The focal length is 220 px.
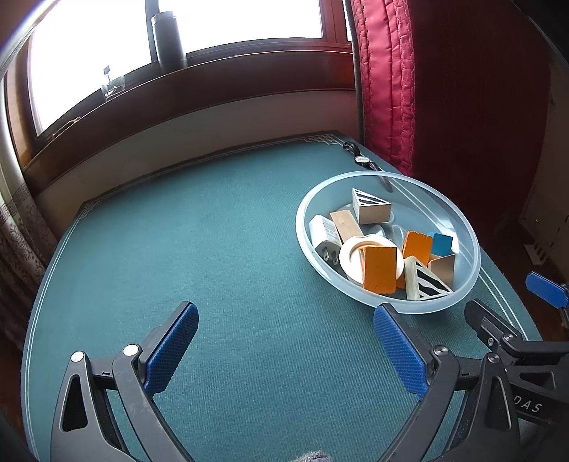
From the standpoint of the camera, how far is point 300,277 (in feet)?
0.746

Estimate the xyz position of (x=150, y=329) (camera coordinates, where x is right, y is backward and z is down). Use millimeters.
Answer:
(-145, -190, 95)

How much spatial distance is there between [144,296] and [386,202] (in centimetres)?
31.8

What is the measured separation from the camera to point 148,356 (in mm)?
62

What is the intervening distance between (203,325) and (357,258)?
168 mm

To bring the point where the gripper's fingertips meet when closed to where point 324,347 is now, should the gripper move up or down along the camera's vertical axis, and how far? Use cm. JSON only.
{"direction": "down", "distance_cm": 5.7}

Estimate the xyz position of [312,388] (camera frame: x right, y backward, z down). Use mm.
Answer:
(22, -147, 119)

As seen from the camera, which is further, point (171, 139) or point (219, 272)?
point (171, 139)

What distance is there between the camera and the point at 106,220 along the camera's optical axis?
35.0cm

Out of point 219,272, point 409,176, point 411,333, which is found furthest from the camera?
point 409,176

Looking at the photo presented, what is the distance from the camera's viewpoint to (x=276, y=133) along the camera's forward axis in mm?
515

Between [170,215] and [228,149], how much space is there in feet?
0.827

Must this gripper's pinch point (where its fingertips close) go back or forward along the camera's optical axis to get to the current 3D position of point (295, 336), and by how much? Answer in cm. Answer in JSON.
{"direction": "forward", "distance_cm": 5.1}

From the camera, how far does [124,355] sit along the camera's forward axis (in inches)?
2.31

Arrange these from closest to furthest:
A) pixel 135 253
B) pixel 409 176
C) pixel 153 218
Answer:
pixel 135 253 → pixel 153 218 → pixel 409 176

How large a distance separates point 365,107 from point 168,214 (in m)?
0.469

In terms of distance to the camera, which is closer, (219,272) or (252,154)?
(219,272)

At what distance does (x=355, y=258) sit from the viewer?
8.30 inches

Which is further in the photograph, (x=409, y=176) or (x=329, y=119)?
(x=329, y=119)

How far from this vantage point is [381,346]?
6.46 inches

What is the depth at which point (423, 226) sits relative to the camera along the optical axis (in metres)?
0.259

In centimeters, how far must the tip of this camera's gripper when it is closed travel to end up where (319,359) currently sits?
7.9

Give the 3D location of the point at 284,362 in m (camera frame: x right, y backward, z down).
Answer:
(0.000, -0.165, 0.103)

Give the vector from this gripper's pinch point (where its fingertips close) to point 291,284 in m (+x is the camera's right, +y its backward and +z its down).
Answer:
(0.008, -0.091, 0.010)

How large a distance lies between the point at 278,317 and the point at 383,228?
0.173 m

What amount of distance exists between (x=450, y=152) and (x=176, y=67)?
2.105 feet

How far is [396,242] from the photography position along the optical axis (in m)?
0.243
